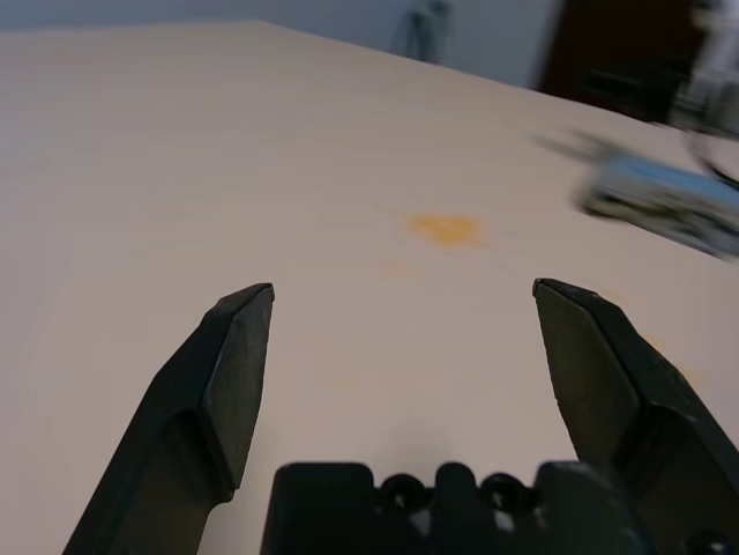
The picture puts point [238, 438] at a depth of 4 inches.
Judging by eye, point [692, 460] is 3 inches from the camera.
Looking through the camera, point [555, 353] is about 4 inches away.
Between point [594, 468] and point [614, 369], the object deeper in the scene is point [614, 369].
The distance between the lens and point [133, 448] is 3 inches.
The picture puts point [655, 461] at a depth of 3 inches.
